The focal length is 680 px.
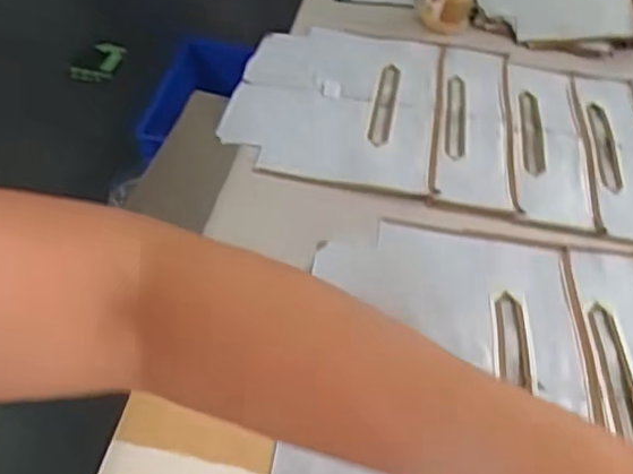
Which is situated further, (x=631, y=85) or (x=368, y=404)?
(x=631, y=85)

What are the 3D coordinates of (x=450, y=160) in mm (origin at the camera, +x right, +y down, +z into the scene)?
(144, -82, 732)

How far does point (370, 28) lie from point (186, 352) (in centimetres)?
75.8

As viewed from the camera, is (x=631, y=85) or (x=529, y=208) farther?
(x=631, y=85)

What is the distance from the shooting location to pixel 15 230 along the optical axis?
270 millimetres

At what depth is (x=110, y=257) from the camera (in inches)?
11.00

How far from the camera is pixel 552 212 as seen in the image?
0.673 meters

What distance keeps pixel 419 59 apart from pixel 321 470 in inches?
23.33

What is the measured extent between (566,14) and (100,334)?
97.6 cm

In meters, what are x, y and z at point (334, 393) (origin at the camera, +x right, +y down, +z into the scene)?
(0.007, 0.064, 0.275)

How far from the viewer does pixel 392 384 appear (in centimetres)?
26.9

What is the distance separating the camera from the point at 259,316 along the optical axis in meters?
0.277

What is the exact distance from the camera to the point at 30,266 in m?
0.268

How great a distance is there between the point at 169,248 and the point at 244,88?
1.742ft

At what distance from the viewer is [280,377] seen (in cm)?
27.7

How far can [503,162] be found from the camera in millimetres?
767

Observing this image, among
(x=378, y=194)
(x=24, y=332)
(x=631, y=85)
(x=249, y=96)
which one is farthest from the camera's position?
(x=631, y=85)

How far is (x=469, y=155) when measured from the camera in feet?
2.452

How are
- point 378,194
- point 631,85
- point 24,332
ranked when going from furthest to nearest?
point 631,85
point 378,194
point 24,332

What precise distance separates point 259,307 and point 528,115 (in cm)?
62.7

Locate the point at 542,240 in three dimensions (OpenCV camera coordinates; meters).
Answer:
(0.219, 0.004, 0.647)

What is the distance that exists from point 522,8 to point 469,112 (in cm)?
37.3

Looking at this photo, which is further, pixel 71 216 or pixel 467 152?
pixel 467 152
